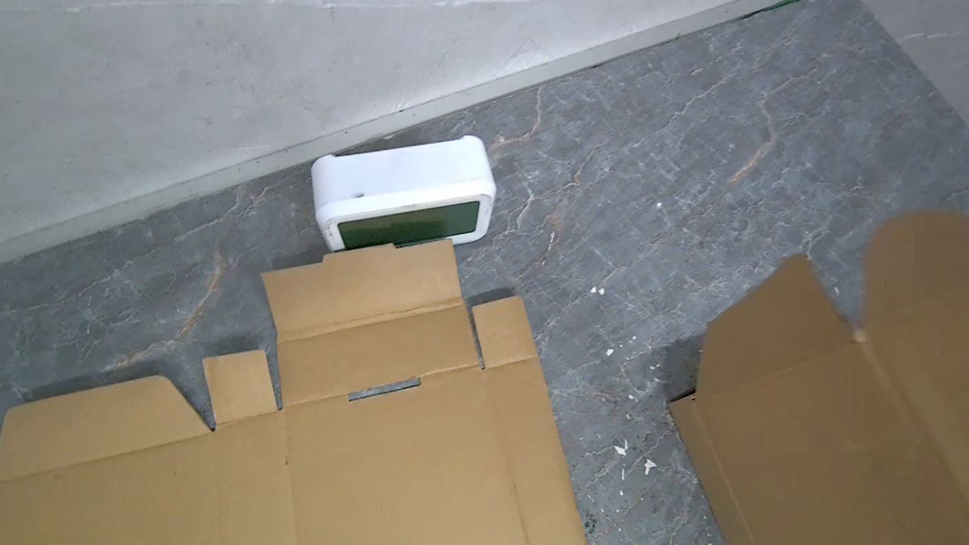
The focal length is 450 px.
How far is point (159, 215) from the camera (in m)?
0.39
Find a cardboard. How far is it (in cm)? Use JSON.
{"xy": [900, 452], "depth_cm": 19.1}
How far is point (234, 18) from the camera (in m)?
0.33
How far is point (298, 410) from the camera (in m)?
0.35
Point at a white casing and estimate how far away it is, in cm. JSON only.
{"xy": [409, 179], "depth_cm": 32.8}
